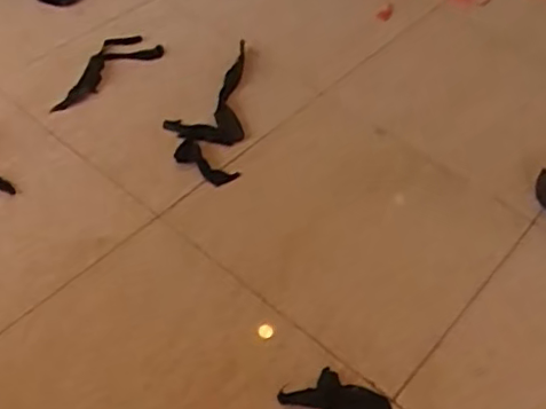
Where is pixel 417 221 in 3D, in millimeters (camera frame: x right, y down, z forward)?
(142, 17, 686)

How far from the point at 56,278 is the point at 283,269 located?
208 millimetres

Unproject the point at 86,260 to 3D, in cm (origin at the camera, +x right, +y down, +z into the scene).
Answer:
(-17.3, 5.2, 60.8)

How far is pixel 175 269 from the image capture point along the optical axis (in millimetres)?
619

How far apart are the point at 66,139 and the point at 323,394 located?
0.372 meters

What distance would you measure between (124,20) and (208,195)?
294 mm

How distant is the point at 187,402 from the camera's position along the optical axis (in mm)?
539

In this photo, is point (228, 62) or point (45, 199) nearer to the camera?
point (45, 199)

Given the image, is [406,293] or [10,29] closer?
[406,293]

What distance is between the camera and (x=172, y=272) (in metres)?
0.617

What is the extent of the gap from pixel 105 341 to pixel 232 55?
1.262ft

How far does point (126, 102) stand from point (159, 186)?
0.129 m

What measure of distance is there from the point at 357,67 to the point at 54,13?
0.385 meters

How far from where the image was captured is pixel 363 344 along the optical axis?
59.8 cm

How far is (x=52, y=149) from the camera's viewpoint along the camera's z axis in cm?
68.8

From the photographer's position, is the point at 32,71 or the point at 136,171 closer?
the point at 136,171

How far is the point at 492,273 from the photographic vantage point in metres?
0.660

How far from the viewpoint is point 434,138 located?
756mm

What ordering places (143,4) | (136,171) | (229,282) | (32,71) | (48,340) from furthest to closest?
(143,4) → (32,71) → (136,171) → (229,282) → (48,340)

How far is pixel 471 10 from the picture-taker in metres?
0.910

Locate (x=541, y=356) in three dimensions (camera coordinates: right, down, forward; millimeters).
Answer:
(234, 134, 611)

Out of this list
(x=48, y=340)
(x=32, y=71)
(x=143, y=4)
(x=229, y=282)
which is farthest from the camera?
(x=143, y=4)

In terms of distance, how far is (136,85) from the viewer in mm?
761
